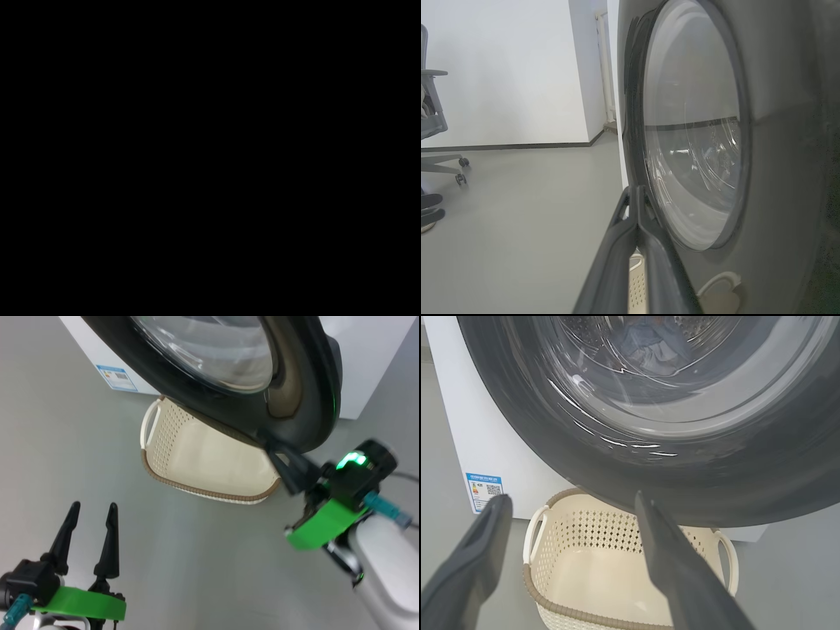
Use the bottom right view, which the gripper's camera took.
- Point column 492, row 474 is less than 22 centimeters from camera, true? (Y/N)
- N
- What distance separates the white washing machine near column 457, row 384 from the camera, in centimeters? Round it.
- 40 centimeters, roughly.
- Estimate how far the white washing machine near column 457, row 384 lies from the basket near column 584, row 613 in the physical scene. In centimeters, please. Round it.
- Estimated: 34 centimeters.
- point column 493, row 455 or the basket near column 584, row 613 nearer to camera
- It's the basket near column 584, row 613.
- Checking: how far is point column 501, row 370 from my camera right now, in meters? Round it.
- Roughly 0.36 meters from the viewpoint.
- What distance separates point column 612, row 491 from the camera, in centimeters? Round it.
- Depth: 39 centimeters.
